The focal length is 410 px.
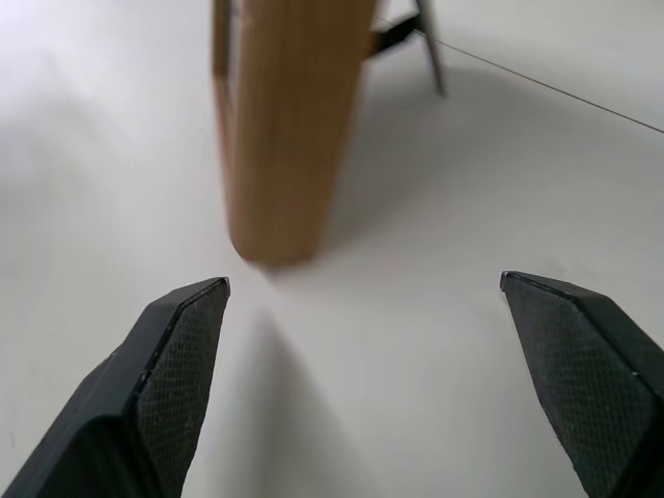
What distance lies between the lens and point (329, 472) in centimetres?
9.4

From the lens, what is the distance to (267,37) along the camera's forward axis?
0.085m

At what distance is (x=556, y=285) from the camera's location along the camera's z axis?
86mm

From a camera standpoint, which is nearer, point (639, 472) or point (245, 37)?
point (639, 472)

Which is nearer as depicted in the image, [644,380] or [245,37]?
[644,380]

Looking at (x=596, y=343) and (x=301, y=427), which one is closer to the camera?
(x=596, y=343)

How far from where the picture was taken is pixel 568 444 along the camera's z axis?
7.4cm

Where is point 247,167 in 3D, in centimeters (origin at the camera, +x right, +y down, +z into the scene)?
(-2.0, -2.1, 10.6)

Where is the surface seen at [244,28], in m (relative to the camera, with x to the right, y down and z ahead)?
(-0.017, -0.046, 0.086)

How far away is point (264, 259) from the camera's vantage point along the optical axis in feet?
0.422

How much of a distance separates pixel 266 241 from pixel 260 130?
3.5cm

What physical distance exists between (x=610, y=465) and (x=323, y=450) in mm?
58

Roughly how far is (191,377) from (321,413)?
0.041 meters

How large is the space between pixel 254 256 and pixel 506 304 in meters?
0.073

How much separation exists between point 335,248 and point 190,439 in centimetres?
7.8

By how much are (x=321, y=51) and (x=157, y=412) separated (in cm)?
7.7

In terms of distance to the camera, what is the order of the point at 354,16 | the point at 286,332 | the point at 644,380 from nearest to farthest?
the point at 644,380 → the point at 354,16 → the point at 286,332

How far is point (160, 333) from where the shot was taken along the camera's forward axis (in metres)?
0.068

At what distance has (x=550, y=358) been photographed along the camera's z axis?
0.260 feet

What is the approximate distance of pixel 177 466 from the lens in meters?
0.068

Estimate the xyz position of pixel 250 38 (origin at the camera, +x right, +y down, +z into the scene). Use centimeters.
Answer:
(-1.6, -4.4, 8.6)

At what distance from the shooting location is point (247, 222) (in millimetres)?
117

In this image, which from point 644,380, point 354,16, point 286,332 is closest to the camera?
point 644,380
